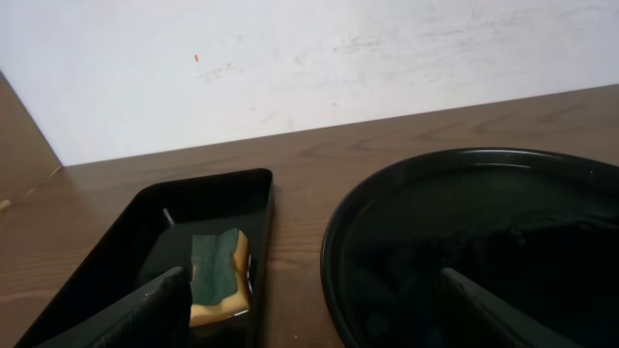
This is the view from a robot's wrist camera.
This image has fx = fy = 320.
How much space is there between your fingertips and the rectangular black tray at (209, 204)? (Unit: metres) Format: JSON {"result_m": 0.369}
